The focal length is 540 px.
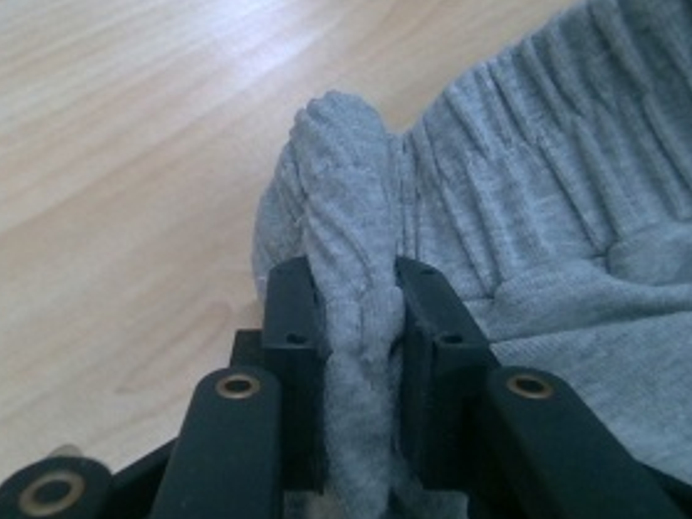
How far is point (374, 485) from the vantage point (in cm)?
8.3

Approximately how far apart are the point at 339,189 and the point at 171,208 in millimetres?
81

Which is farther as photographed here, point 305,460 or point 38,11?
point 38,11

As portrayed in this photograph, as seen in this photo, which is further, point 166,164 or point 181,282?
point 166,164

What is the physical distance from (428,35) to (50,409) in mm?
188

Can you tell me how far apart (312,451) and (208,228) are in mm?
98

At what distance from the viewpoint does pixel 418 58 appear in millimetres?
210

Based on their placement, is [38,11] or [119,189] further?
[38,11]

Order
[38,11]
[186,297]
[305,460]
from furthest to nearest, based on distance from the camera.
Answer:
[38,11] > [186,297] > [305,460]

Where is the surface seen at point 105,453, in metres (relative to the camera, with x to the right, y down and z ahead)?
(-0.059, 0.047, 0.124)

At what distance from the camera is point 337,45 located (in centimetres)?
21.0

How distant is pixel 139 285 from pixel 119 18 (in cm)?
12.3

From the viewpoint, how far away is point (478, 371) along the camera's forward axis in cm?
7.6

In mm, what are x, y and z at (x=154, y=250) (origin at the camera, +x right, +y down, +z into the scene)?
(-57, -3, 154)

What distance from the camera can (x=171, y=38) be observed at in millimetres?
204

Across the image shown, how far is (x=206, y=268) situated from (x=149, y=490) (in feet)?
0.31

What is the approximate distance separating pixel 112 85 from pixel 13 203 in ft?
0.19

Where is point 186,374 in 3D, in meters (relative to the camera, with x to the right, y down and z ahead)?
(-0.042, 0.030, 0.137)

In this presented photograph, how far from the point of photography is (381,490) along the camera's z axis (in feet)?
0.27

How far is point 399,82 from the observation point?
202 mm

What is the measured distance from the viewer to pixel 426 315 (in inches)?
3.32

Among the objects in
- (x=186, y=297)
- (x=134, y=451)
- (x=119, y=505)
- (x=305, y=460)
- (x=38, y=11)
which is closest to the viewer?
(x=119, y=505)

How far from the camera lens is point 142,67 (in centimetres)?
19.4
